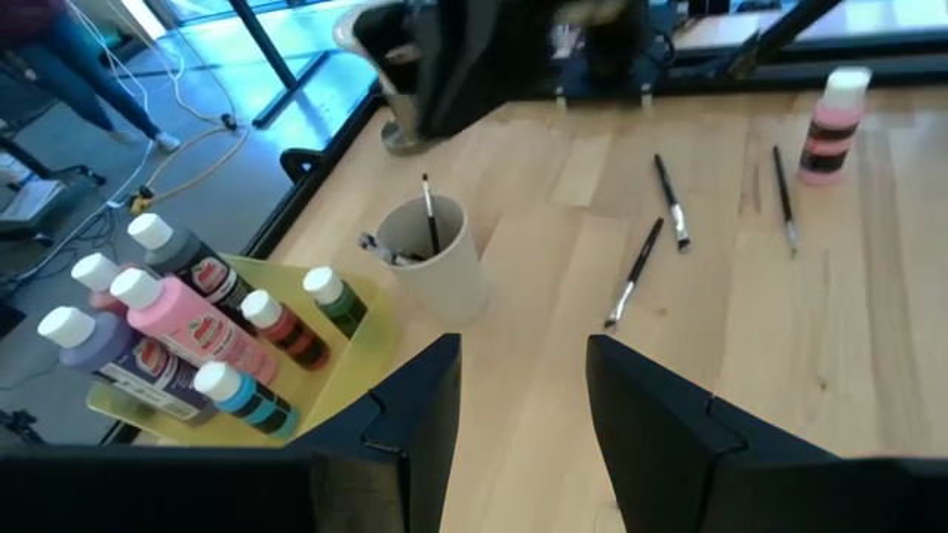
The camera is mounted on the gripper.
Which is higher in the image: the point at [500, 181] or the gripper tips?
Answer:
the point at [500, 181]
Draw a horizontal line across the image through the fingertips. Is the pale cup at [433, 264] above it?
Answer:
yes
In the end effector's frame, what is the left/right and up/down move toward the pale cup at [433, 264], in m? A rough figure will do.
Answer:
left: 0.05 m; down: 0.07 m
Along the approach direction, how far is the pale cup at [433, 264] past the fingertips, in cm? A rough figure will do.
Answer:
approx. 25 cm
